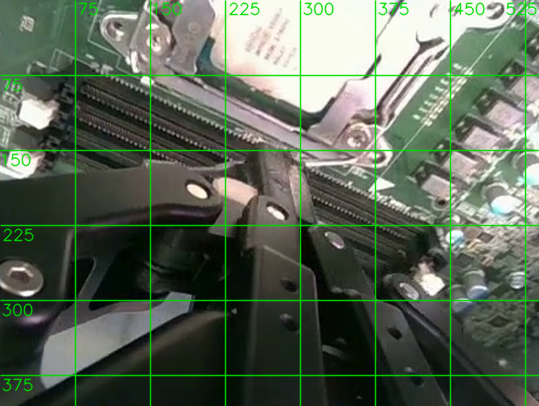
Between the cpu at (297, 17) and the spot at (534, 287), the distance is 15.2 centimeters.
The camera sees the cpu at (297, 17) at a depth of 14.9 centimeters.
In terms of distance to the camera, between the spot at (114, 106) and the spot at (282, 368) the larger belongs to the spot at (114, 106).
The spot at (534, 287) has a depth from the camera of 22.4 centimeters.
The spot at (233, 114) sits 17.5 centimeters from the camera.
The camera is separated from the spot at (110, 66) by 16.7 centimeters.
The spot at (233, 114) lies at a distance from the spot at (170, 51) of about 3.0 centimeters.
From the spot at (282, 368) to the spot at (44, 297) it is 3.4 centimeters.
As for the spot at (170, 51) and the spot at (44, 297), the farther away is the spot at (170, 51).
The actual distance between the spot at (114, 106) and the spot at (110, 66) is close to 1.3 centimeters.
